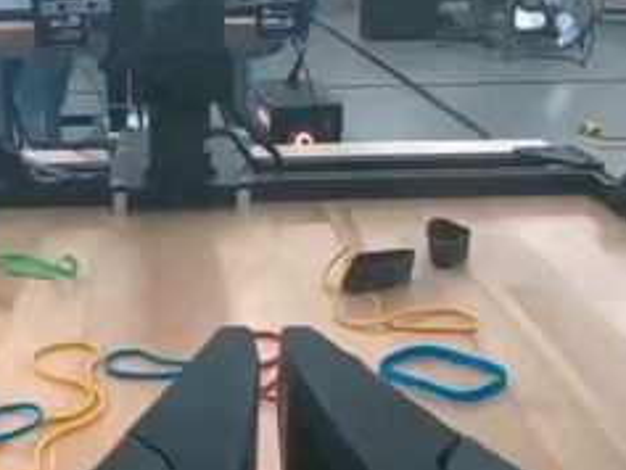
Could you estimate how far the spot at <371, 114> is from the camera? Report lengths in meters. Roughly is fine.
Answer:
Approximately 3.97 meters.
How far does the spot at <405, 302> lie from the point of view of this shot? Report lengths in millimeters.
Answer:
I'd estimate 580 millimeters.
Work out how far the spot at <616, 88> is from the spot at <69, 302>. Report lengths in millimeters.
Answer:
Roughly 4653 millimeters.
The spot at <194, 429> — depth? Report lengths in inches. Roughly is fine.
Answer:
3 inches from the camera.
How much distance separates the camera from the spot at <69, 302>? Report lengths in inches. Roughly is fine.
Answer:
About 22 inches.
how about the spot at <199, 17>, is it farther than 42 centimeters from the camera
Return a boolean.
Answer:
true
